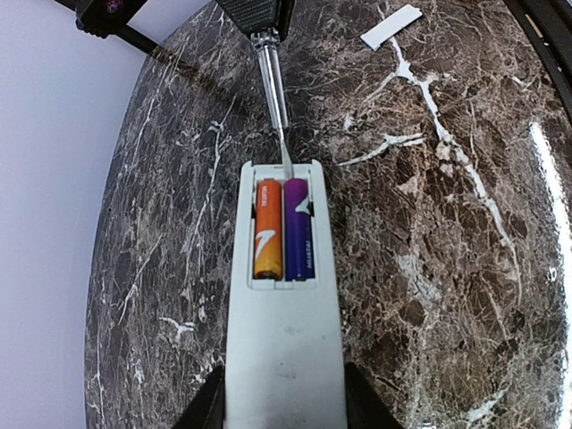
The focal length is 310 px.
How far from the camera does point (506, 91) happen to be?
163 mm

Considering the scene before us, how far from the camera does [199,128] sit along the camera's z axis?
0.385 m

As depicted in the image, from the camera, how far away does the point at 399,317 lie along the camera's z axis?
17.8 centimetres

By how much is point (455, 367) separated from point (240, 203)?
0.511ft

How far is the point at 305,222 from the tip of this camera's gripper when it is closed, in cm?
5.5

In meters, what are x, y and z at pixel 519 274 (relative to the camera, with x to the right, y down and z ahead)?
(0.140, 0.034, 0.138)

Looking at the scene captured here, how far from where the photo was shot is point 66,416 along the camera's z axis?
1.386 feet

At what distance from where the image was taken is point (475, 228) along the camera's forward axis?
16.2cm

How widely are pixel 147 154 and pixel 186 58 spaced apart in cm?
19.6

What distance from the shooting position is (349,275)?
0.680 feet

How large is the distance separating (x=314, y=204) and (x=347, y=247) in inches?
4.34

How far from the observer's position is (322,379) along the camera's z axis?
78 millimetres

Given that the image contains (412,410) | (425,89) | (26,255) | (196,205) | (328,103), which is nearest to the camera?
(412,410)

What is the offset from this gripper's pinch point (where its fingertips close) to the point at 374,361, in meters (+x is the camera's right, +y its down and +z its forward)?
(0.060, 0.041, 0.086)

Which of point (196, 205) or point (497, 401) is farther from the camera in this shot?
point (196, 205)

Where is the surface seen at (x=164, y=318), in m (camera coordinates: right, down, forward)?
(-0.133, 0.120, 0.327)

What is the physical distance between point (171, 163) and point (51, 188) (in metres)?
0.330

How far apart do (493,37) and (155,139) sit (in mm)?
473

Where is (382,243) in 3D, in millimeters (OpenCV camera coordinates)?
(70, 19, 199)

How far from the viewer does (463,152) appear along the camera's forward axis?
17.7 centimetres

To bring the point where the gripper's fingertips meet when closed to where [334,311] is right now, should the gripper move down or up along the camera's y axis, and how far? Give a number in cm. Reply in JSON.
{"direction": "up", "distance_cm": 2.5}

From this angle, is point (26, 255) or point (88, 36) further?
point (88, 36)

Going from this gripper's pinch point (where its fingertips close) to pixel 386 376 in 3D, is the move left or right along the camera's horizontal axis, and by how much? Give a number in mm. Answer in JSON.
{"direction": "right", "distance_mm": 67}

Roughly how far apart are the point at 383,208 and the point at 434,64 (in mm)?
127

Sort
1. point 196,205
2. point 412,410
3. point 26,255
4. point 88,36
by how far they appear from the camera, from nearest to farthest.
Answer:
point 412,410 < point 196,205 < point 26,255 < point 88,36

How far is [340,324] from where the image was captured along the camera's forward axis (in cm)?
8.7

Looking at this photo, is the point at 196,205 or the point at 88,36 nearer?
the point at 196,205
